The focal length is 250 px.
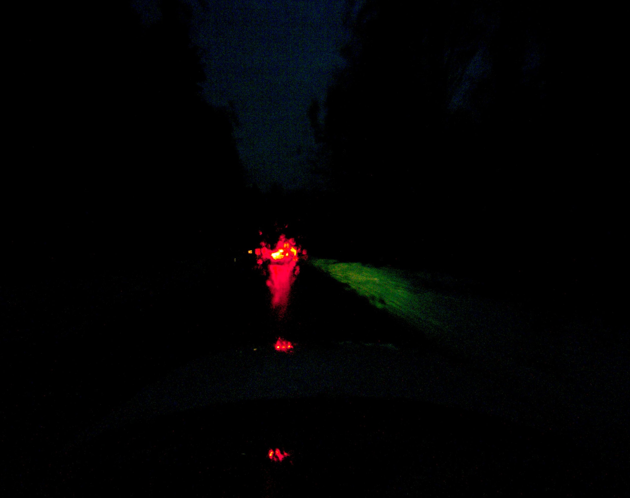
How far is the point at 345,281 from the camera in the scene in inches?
421

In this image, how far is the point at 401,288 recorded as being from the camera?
811 cm

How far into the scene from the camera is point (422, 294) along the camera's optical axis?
7019 mm

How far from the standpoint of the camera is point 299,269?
17283 mm

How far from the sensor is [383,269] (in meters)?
12.6

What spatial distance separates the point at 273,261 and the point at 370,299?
65.7ft

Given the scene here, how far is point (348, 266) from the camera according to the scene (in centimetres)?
1521

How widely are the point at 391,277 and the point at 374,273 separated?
143 cm

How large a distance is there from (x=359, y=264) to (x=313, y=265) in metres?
6.00

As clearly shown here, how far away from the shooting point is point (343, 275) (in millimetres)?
12724

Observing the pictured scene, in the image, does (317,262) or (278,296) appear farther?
(317,262)

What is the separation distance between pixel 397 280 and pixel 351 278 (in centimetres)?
244

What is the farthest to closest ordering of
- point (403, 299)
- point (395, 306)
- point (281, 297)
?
1. point (281, 297)
2. point (403, 299)
3. point (395, 306)

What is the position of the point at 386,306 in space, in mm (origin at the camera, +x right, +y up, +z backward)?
(1867, -1471, -6422)

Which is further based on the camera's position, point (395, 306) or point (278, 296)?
point (278, 296)

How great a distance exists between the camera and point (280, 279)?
1219 centimetres

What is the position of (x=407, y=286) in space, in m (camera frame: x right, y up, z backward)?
(3.21, -1.28, -8.56)

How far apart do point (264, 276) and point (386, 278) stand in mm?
6433

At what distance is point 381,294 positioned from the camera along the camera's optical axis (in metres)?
7.68

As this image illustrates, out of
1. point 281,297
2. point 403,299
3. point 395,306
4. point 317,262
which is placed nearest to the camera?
point 395,306

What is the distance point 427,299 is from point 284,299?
3961 millimetres

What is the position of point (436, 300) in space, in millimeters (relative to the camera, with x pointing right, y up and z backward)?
(3123, -1312, -6362)

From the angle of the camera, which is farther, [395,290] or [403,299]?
[395,290]
